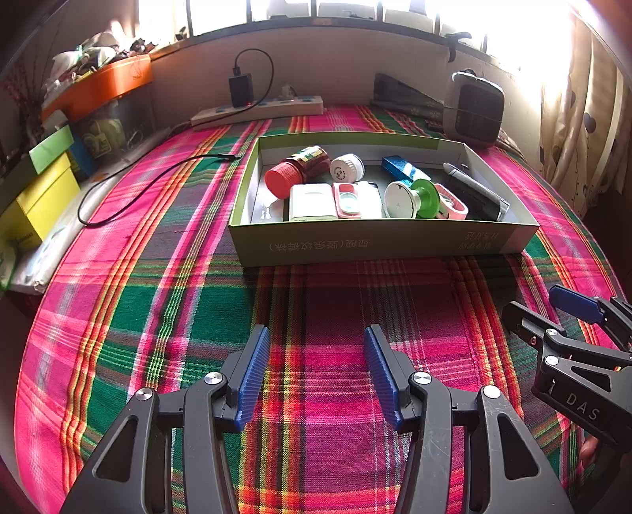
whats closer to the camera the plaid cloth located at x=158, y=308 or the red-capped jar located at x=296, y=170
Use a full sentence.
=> Checking the plaid cloth located at x=158, y=308 against the red-capped jar located at x=296, y=170, the one with less depth is the plaid cloth.
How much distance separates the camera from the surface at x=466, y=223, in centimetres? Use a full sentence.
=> In this image, the depth of the surface at x=466, y=223 is roughly 13.4 cm.
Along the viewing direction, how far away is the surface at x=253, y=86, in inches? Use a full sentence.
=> The z-distance from the camera to the surface at x=253, y=86 is 16.1 in.
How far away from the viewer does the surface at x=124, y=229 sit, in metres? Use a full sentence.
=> Along the camera's viewing axis, the surface at x=124, y=229 is 0.191 m out.
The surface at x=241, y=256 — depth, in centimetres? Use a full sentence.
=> The surface at x=241, y=256 lies at roughly 14.6 cm from the camera.
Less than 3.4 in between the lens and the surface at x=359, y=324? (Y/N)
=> N
